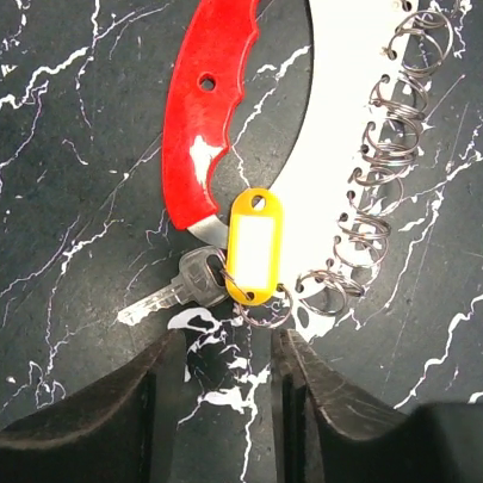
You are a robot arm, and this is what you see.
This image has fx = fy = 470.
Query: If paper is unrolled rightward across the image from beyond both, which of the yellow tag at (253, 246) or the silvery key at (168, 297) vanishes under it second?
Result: the yellow tag
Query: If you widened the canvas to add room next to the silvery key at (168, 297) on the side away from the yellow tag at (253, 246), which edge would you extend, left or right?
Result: left
